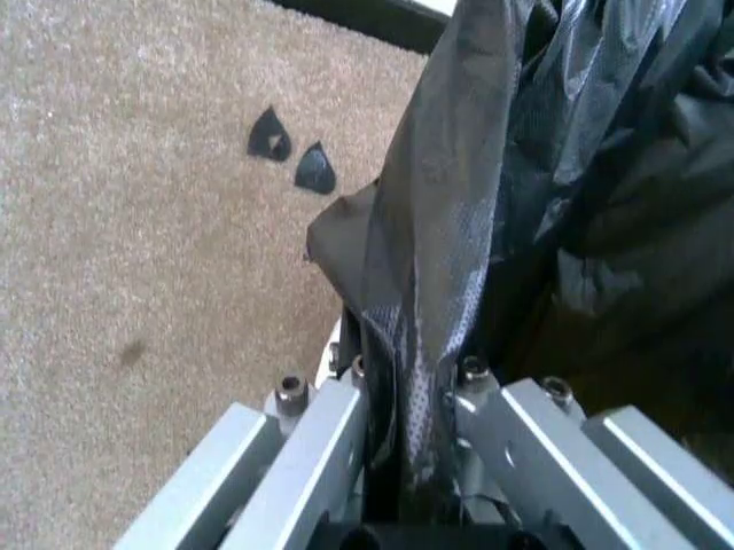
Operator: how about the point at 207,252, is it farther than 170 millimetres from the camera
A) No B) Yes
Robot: B
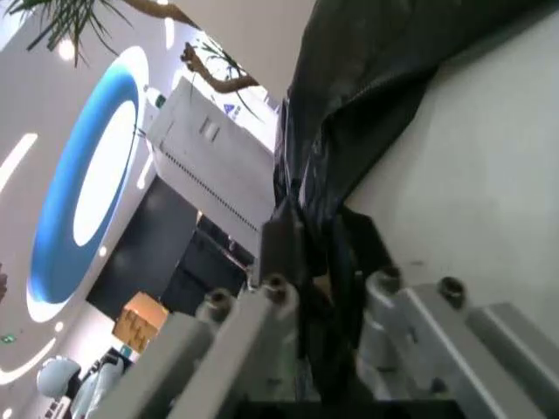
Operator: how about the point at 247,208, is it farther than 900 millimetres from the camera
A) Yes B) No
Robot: A
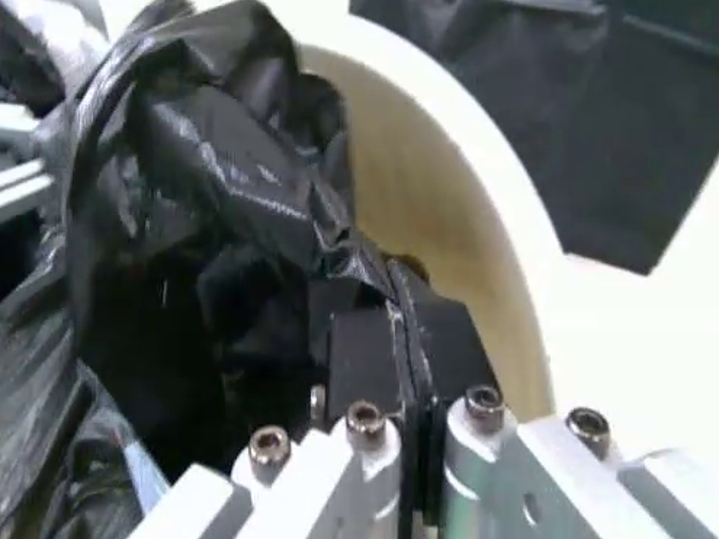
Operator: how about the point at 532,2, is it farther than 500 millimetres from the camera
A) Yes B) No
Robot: B
